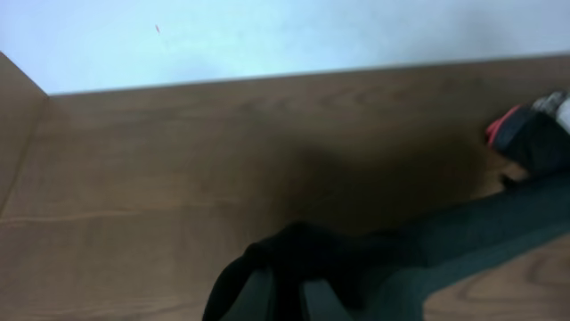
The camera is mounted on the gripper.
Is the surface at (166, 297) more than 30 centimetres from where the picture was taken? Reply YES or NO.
YES.
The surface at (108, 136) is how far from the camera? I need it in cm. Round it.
Approx. 69 centimetres.
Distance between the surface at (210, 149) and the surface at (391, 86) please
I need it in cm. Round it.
Approx. 49 centimetres.
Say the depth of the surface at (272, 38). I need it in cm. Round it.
Approx. 68 centimetres.
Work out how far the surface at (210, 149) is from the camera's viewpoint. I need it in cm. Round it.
Approx. 67 centimetres.
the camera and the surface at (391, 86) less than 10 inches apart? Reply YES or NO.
NO.
